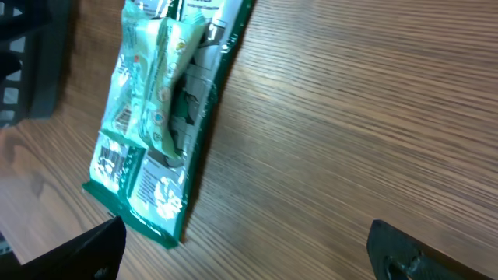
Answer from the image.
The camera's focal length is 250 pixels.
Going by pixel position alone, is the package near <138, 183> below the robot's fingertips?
no
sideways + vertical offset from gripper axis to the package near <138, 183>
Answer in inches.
left 4.2 inches; down 2.8 inches
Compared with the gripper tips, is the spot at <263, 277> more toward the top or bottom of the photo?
bottom
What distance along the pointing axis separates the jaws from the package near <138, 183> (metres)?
0.135 metres
